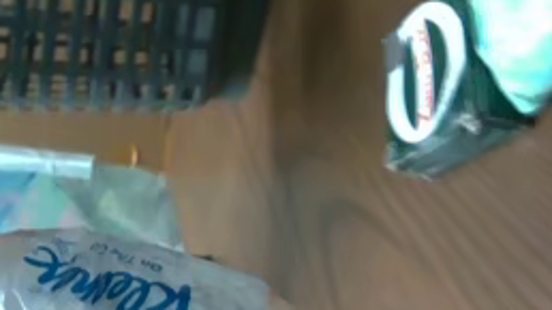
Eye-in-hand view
### What's the distance from my viewpoint to the surface at (219, 78)?
[a] 40.4 centimeters
[b] 27.2 centimeters
[c] 60.2 centimeters
[c]

### Judge whether the surface at (544, 95) lies more than 10 centimeters away from the camera.
[a] No
[b] Yes
[b]

### Distance from camera to the surface at (204, 208) minus distance to the surface at (463, 251): what is it?
[a] 24.3 centimeters
[b] 44.3 centimeters
[b]

